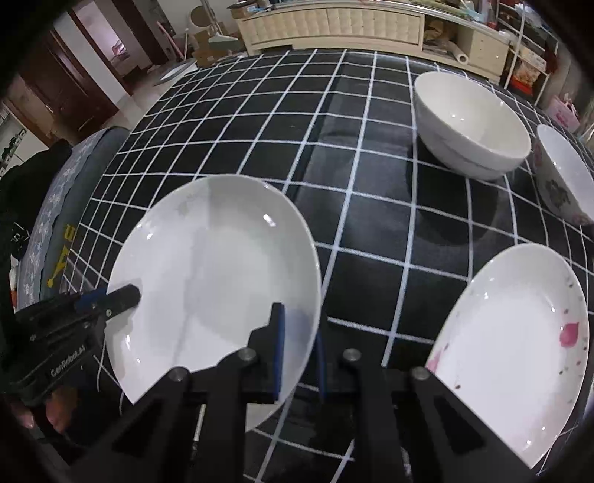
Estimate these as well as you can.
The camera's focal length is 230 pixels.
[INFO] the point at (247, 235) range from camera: 0.16 m
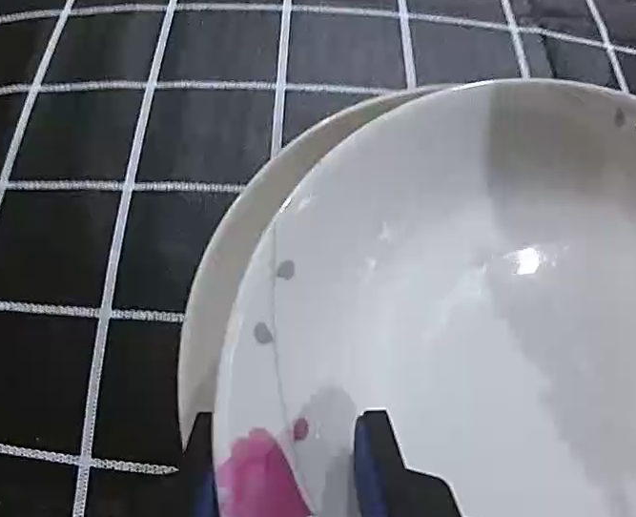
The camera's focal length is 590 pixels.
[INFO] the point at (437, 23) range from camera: 0.24 m
